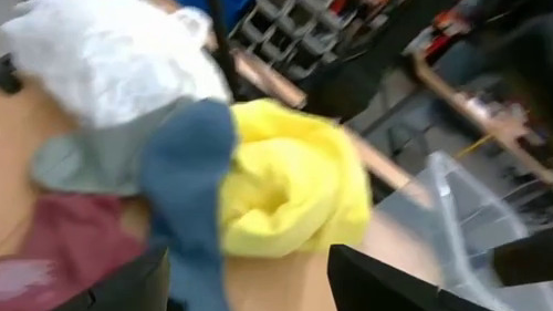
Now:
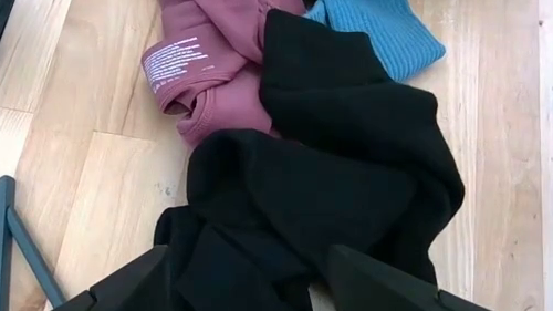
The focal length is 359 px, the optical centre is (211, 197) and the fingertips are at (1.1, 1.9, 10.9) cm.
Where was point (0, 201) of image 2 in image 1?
out of view
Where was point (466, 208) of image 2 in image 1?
out of view
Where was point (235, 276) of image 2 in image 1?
out of view
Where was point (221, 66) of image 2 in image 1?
[59, 297]
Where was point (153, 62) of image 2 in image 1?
out of view
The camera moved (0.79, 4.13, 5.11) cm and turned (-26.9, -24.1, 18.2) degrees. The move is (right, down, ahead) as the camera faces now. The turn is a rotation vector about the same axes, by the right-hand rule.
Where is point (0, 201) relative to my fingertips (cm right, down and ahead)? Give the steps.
In image 1: out of view, so can't triangulate
Depth by eye ≈ 23.8 cm
Right of the camera ≈ -14.2 cm
Down from the camera ≈ 0.3 cm
From the fingertips = (right, down, depth) - fingertips = (-14.2, 0.3, 23.8) - (1.1, 1.9, 10.9) = (-15.3, -1.6, 12.9) cm
Between the fingers? no
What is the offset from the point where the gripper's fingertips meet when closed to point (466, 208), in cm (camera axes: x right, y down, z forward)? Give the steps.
In image 1: out of view, so can't triangulate
Depth by eye ≈ 25.2 cm
Right of the camera ≈ 18.1 cm
Down from the camera ≈ 0.8 cm
From the fingertips = (right, down, depth) - fingertips = (18.1, 0.8, 25.2) - (1.1, 1.9, 10.9) = (17.0, -1.1, 14.3) cm
Between the fingers? no
